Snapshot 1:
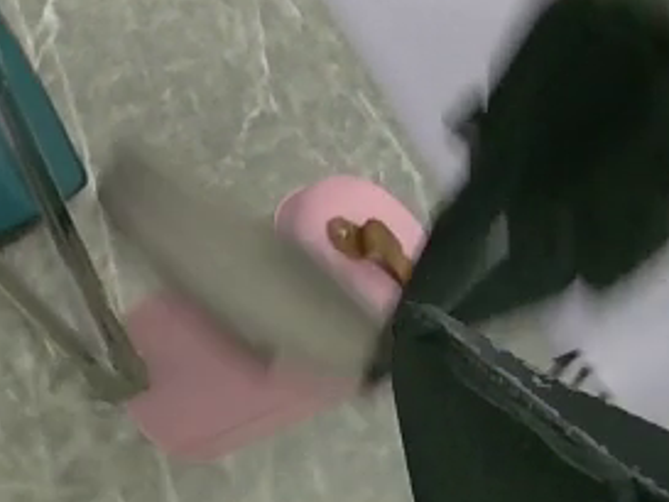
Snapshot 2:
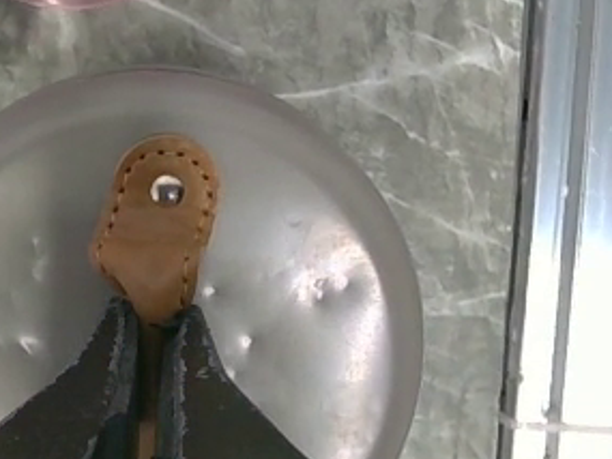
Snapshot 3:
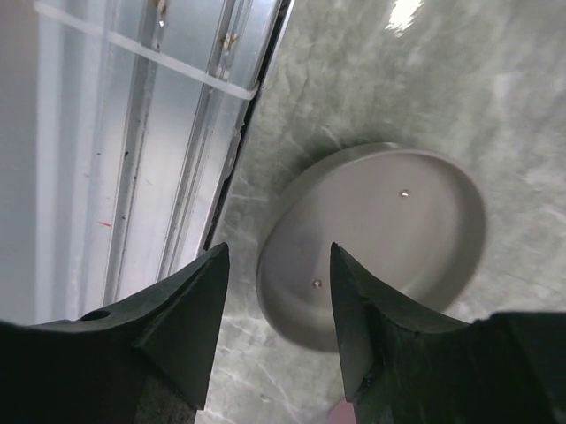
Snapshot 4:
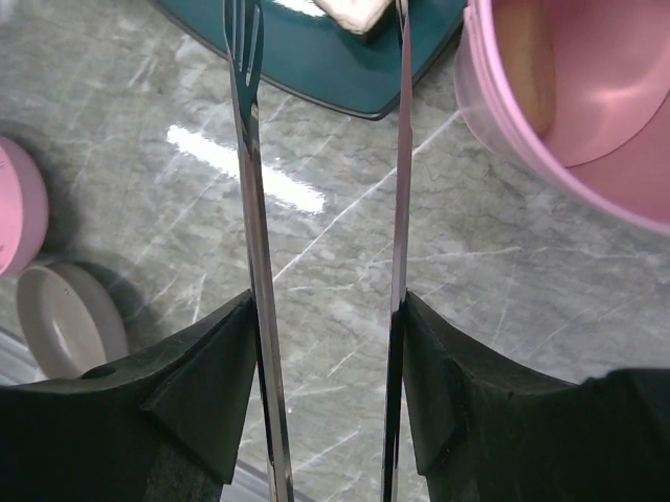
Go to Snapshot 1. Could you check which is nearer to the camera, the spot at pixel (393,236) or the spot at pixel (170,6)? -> the spot at pixel (393,236)
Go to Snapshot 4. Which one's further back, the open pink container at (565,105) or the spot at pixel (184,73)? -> the spot at pixel (184,73)
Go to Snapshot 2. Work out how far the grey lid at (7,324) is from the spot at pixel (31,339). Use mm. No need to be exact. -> around 5 mm
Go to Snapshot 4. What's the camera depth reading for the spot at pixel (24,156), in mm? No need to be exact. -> around 285 mm
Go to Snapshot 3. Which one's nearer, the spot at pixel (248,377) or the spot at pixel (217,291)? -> the spot at pixel (217,291)
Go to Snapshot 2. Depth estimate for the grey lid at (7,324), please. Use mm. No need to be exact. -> around 146 mm
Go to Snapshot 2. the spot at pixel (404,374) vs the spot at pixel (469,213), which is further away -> the spot at pixel (469,213)
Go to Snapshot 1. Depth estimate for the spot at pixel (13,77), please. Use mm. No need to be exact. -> around 547 mm
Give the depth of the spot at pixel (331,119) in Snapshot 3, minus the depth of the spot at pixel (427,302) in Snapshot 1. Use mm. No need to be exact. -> -134 mm
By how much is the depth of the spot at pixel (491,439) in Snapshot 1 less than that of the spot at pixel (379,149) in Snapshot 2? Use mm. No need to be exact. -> 208 mm
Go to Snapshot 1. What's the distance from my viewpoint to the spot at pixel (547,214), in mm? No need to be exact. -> around 282 mm
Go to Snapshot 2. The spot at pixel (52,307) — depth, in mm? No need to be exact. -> around 147 mm
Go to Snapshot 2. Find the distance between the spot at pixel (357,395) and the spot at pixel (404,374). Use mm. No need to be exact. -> around 10 mm
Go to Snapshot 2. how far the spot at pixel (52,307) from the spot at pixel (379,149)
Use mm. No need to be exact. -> around 191 mm
